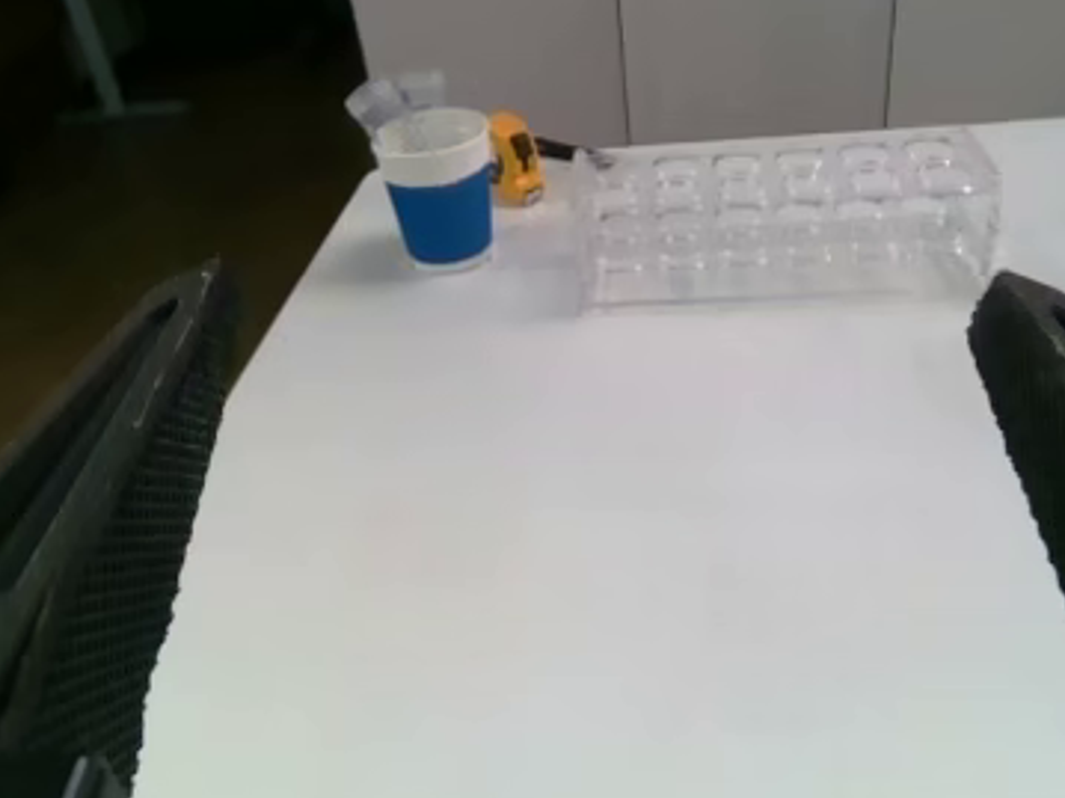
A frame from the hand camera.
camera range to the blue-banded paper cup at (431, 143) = 64cm
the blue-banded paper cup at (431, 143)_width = 6cm
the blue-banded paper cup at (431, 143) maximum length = 11cm
